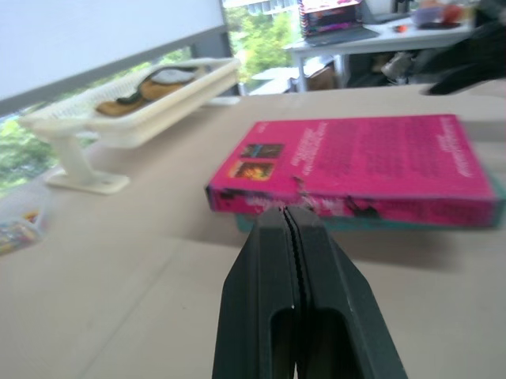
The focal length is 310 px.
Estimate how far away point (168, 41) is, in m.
1.028
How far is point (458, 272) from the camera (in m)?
0.233
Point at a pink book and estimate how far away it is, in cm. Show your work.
Pixel: (356, 157)
Edge pixels: (226, 158), (484, 172)
Apparent size = sqrt((484 - 226)**2 + (172 - 158)**2) = 258 px
Physical size ~ 22.6 cm
Distance from the camera = focal length * physical size / apparent size = 310 * 22.6 / 258 = 27.2 cm
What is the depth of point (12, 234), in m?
0.368
